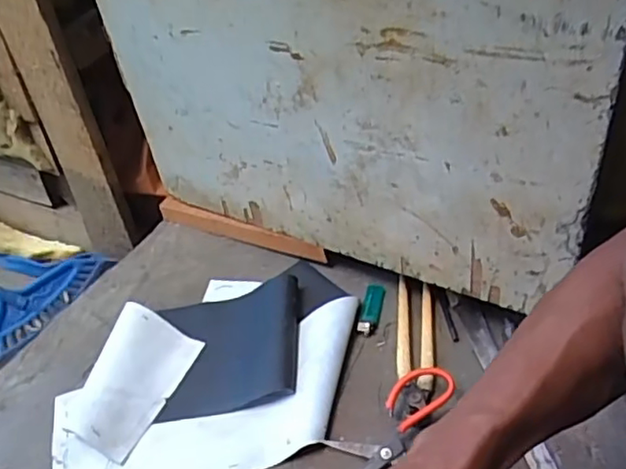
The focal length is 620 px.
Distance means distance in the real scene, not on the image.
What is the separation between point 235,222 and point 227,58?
0.273 m

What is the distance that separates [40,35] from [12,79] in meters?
0.117

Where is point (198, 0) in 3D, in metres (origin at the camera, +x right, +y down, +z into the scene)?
(-0.127, -0.260, 0.684)

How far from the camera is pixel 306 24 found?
0.620 meters

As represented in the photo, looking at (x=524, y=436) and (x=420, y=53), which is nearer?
(x=524, y=436)

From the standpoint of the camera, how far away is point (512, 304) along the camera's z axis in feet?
2.363

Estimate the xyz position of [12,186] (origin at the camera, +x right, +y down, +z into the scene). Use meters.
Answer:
(-0.535, -0.086, 1.099)

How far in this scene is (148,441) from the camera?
2.252ft

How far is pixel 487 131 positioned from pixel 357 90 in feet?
0.457

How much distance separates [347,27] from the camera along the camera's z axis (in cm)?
59.7

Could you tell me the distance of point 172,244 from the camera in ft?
3.039

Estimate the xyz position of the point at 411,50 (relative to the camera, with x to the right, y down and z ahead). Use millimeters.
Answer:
(92, -172, 576)

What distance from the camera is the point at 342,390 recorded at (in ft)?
2.354

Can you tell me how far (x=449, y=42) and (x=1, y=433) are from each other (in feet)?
2.126

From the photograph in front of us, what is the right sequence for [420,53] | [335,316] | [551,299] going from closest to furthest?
[551,299] < [420,53] < [335,316]

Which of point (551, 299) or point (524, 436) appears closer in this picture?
point (524, 436)

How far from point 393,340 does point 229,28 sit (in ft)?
1.372

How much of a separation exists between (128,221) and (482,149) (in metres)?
0.619

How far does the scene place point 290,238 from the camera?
34.05 inches

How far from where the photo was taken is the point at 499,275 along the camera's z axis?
2.291 ft

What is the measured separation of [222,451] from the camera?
26.32 inches

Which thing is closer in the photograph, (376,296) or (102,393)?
(102,393)

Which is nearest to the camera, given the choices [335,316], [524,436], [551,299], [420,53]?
[524,436]
